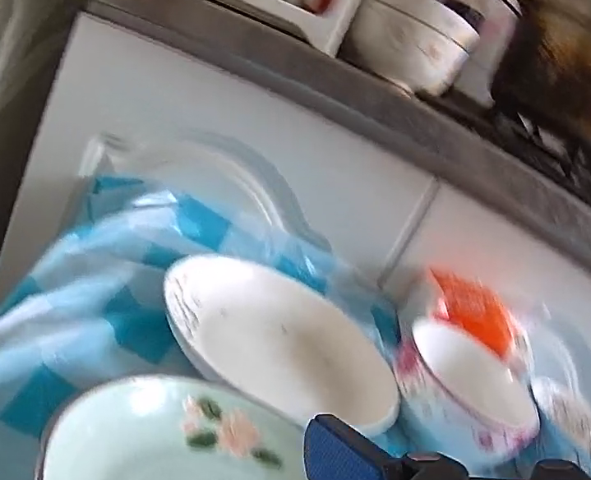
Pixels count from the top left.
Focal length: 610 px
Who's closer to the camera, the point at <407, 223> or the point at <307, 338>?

The point at <307, 338>

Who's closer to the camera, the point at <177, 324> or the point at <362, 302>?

The point at <177, 324>

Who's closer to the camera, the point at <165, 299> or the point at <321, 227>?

The point at <165, 299>

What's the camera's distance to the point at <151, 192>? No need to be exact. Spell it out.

Five hundred seventy-one millimetres

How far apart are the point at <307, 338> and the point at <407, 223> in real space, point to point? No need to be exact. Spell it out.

One hundred eighty-six millimetres

